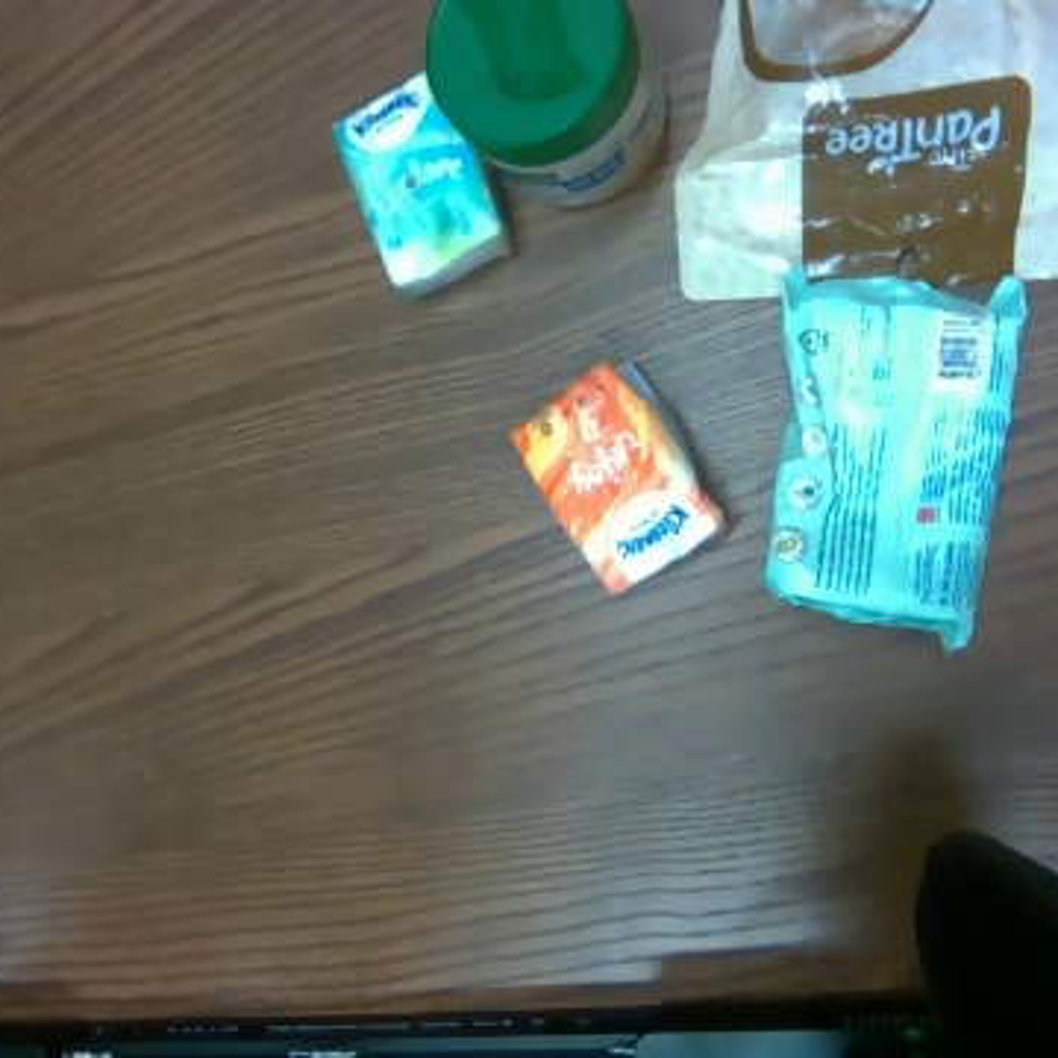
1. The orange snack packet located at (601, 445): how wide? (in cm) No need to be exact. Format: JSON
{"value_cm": 5}
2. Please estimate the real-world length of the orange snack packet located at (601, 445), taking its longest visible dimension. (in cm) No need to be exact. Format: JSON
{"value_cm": 7}
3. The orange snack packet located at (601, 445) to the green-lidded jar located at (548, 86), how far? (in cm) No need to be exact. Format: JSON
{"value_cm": 12}
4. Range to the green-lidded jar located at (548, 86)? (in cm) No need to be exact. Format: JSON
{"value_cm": 29}
